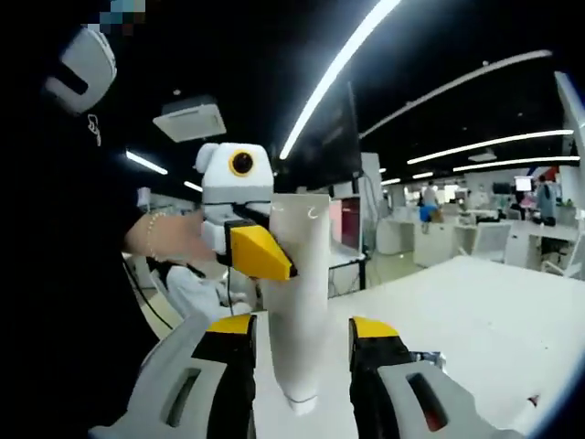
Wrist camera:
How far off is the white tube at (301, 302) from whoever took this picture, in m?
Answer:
The camera is 0.096 meters from the white tube at (301, 302).
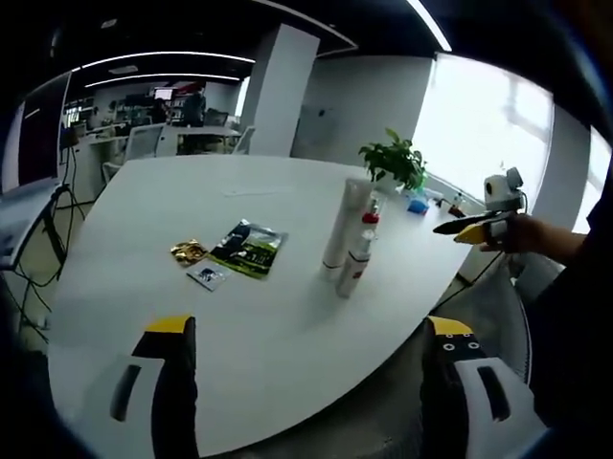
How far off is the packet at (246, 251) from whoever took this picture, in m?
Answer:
The camera is 0.376 meters from the packet at (246, 251).
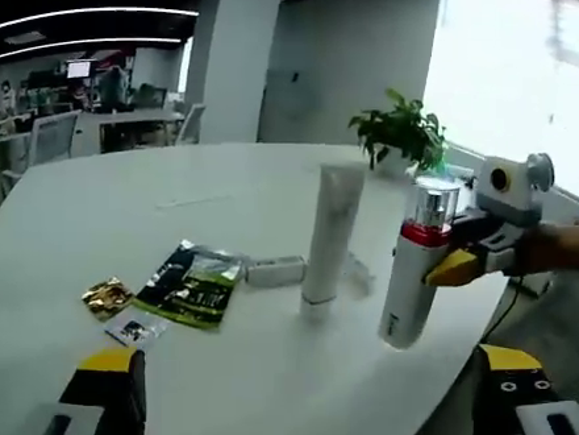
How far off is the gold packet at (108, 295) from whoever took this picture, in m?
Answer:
The camera is 0.293 meters from the gold packet at (108, 295).
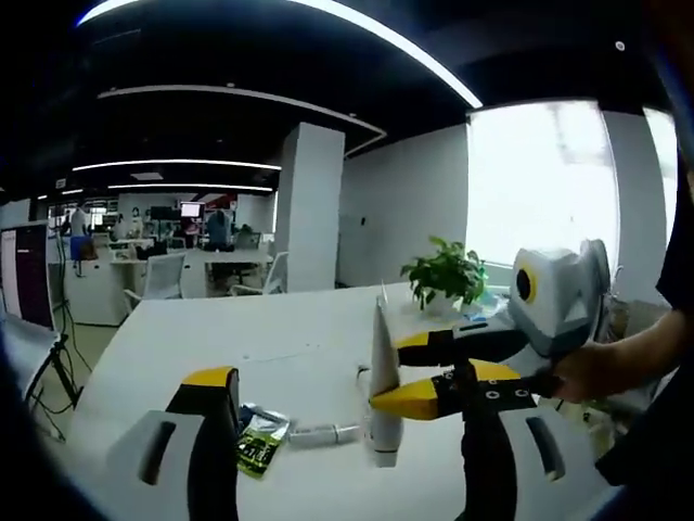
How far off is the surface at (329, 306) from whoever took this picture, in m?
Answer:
The camera is 1.056 meters from the surface at (329, 306).
